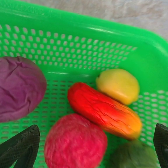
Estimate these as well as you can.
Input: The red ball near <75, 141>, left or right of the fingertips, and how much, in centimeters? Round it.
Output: left 2 cm
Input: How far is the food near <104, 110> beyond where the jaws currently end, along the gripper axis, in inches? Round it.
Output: approx. 3 in
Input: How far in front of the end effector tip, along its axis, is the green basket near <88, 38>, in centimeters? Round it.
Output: approx. 8 cm
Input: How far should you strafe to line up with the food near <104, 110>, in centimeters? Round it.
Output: right 1 cm
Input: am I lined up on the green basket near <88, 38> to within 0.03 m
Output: nope
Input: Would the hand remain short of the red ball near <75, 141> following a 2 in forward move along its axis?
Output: nope
